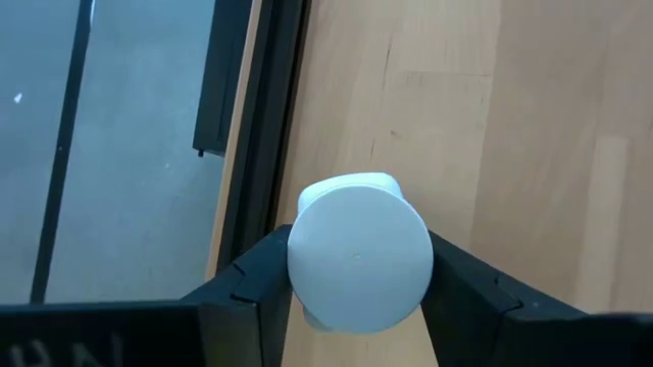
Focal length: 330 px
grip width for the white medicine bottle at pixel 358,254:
1.4 inches.
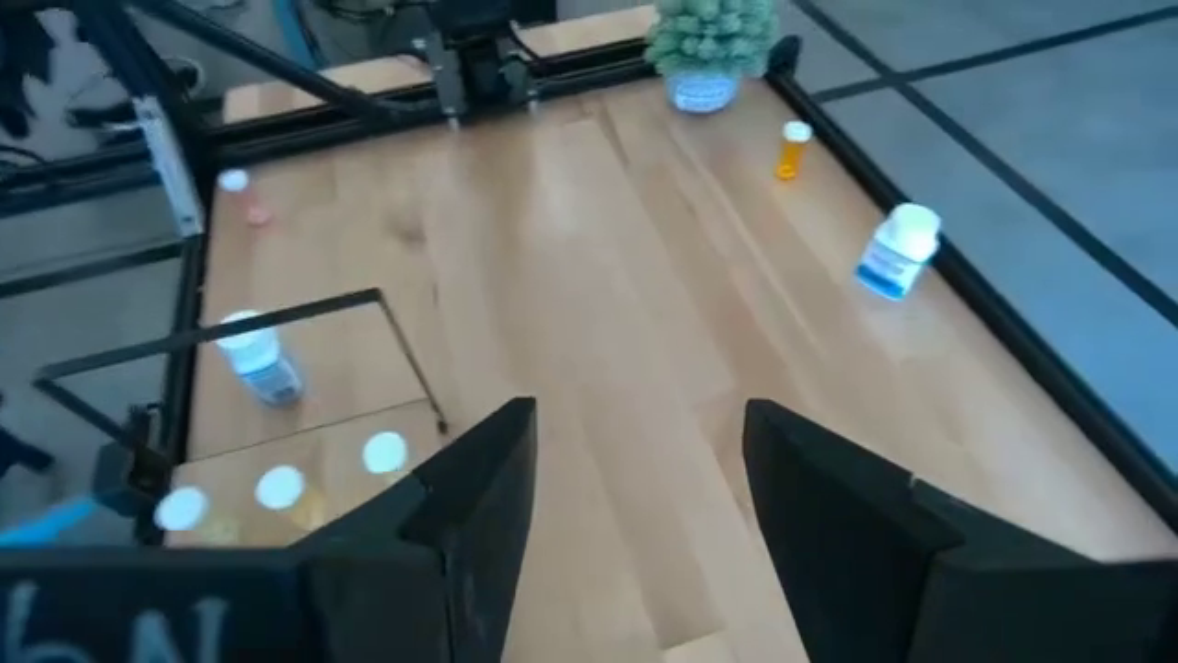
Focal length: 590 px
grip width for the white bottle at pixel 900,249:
2.1 inches.
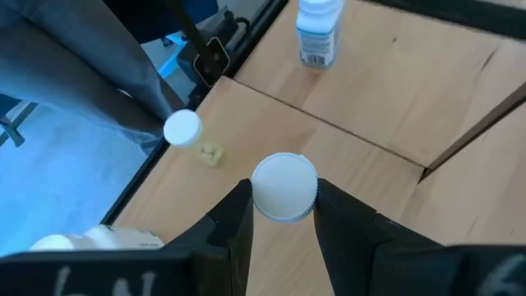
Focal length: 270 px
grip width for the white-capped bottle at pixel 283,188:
0.9 inches.
